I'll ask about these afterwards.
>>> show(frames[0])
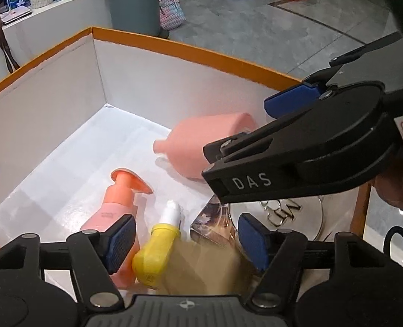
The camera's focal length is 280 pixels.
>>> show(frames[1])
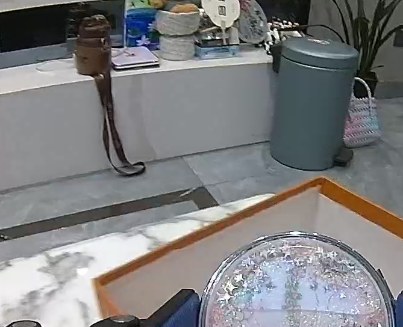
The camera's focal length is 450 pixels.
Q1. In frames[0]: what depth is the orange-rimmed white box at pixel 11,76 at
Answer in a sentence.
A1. From where the picture was taken, the orange-rimmed white box at pixel 11,76 is about 199 millimeters away.

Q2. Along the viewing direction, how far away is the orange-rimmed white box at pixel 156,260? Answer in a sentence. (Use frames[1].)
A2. From where the picture was taken, the orange-rimmed white box at pixel 156,260 is about 278 millimeters away.

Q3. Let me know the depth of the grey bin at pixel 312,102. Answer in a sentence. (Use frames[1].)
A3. The depth of the grey bin at pixel 312,102 is 1320 millimeters.

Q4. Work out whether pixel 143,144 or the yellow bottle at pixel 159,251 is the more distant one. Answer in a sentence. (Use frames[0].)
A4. Of the two, pixel 143,144 and the yellow bottle at pixel 159,251, the farther is pixel 143,144.

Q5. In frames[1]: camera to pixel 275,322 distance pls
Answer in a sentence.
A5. From the lens, pixel 275,322 is about 134 millimeters away.

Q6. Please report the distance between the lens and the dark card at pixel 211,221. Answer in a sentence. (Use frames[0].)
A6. The distance between the lens and the dark card at pixel 211,221 is 218 millimeters.

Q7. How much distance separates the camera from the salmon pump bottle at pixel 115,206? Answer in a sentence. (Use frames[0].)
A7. The salmon pump bottle at pixel 115,206 lies at roughly 207 millimeters from the camera.

